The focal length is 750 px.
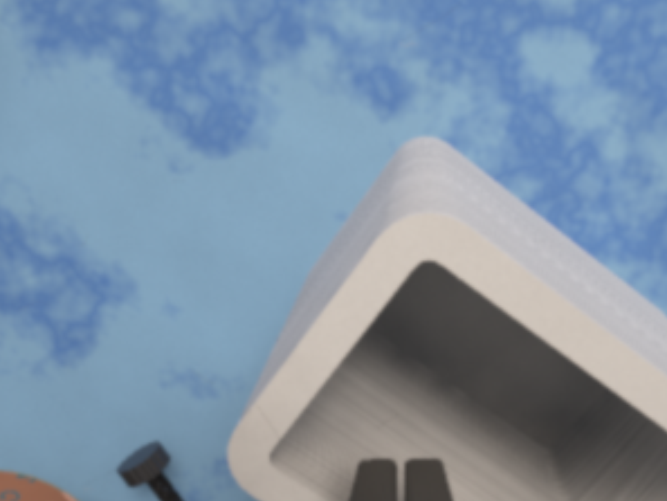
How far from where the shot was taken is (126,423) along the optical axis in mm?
226

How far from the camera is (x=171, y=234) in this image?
0.685ft

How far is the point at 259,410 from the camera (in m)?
0.120

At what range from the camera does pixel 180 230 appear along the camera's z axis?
0.208 m

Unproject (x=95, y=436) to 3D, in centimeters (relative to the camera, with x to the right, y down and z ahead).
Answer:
(-7.1, 5.6, 22.8)

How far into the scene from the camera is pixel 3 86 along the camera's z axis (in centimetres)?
20.3

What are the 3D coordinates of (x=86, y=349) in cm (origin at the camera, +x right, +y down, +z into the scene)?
(-6.9, 2.9, 22.0)

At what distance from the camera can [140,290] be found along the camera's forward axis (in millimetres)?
214

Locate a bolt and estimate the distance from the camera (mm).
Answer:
(149, 470), 214 mm

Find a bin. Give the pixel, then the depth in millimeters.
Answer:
(528, 427), 209 millimeters

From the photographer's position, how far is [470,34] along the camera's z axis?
0.614 feet

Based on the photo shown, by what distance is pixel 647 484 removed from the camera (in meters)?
0.159
